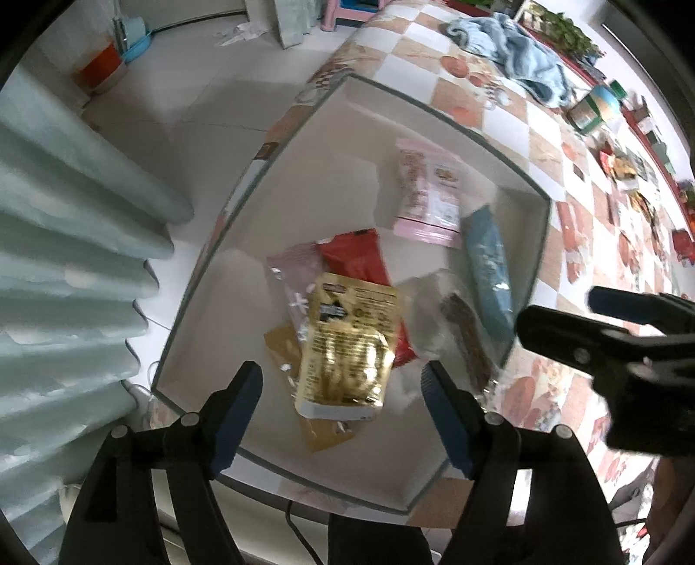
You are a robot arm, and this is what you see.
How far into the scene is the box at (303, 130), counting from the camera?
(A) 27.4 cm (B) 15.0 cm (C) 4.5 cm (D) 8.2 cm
(B)
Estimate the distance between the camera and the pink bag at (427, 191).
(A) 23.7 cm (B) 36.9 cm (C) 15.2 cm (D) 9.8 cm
(C)
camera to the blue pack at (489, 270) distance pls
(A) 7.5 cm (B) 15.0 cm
(B)
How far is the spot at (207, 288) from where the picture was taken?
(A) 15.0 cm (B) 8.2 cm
(A)
